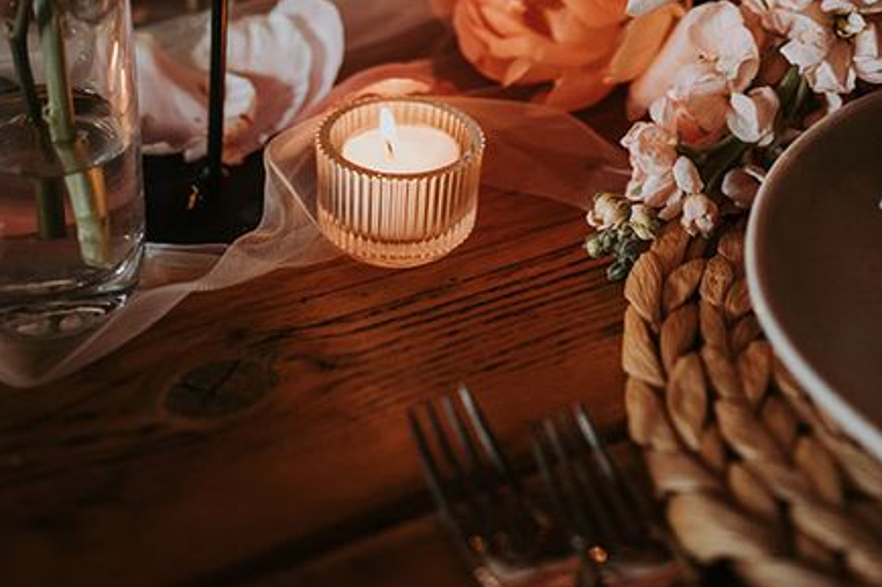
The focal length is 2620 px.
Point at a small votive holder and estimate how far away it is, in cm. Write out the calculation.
Location: (397, 179)
Opposite edges: (362, 261), (433, 100)
Size in the image = sqrt((433 - 362)^2 + (261 - 100)^2) = 176 px
True size: about 5.8 cm
Depth = focal length * true size / size in the image = 2620 * 5.8 / 176 = 86.3 cm
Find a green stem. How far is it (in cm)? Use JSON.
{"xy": [45, 13], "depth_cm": 78.5}
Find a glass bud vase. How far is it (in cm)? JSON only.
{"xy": [43, 84], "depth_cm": 80.3}
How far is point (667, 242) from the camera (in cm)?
85.3
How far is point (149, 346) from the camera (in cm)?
82.1
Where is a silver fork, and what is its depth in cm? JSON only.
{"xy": [502, 518], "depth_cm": 75.1}
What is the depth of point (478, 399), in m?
0.805
